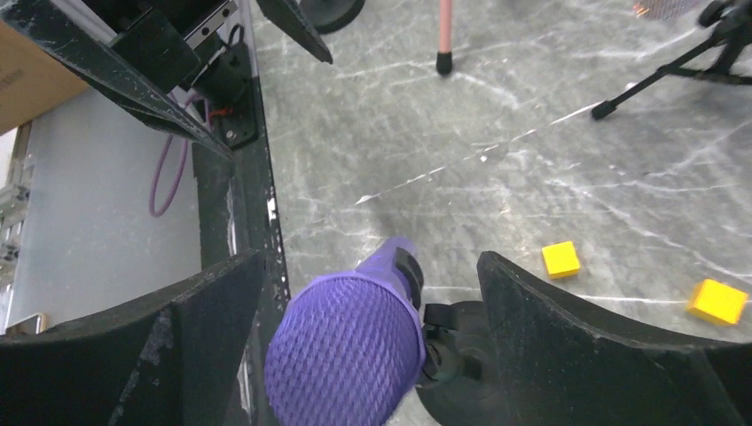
With the gripper as reference, the small tripod located at column 734, row 22 sits to the right.
The distance separating the round-based stand located at column 463, row 401 from the fingertips is 24.2 centimetres.
The camera sees the small yellow cube located at column 719, row 301 at a depth of 28.2 centimetres.
Compared with the fingertips, the small yellow cube located at column 719, row 301 sits off to the side by 25.5 centimetres right.
